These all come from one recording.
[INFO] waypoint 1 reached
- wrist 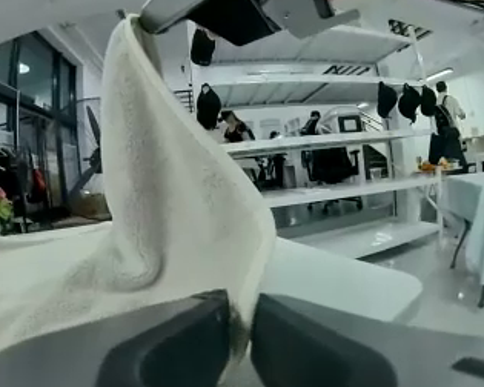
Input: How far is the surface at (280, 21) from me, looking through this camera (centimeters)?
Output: 16
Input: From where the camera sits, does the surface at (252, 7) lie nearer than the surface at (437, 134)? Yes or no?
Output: Yes.
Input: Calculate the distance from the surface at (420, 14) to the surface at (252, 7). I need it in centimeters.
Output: 383
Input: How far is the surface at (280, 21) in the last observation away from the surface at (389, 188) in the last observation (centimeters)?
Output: 177
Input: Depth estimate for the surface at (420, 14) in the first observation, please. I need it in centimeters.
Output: 217
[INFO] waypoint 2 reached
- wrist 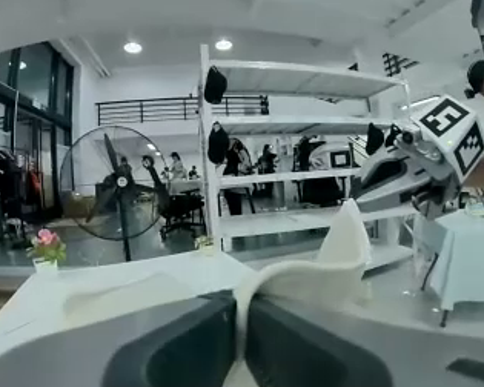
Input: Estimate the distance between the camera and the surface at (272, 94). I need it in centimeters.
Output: 229
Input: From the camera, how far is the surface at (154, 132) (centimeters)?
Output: 702
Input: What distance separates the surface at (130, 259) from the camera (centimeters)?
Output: 159
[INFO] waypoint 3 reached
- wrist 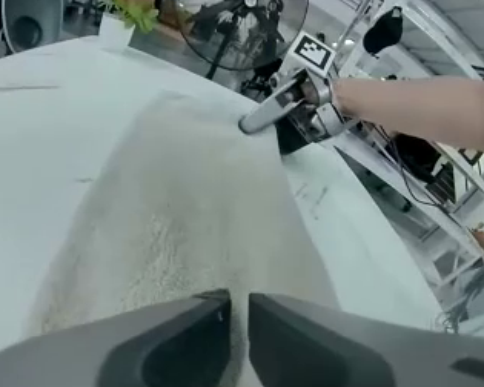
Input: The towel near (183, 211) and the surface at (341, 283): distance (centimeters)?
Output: 17
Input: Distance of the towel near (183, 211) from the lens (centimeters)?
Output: 16
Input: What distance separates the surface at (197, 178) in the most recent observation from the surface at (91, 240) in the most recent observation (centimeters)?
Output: 11
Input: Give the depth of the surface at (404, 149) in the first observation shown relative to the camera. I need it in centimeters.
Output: 206
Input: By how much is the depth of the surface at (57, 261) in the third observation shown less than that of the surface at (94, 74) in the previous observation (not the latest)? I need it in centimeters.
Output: 616
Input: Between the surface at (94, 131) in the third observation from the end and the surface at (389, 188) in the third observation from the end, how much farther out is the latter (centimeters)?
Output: 32
